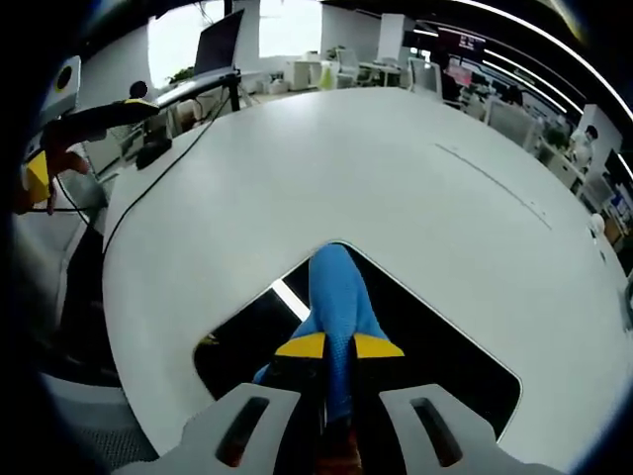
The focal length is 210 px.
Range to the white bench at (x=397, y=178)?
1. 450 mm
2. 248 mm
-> 2.
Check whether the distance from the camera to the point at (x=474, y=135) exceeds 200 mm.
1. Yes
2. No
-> 1.
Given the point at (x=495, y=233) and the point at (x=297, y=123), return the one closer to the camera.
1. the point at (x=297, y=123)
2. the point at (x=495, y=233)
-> 2.
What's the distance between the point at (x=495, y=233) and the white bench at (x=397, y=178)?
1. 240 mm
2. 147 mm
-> 2.
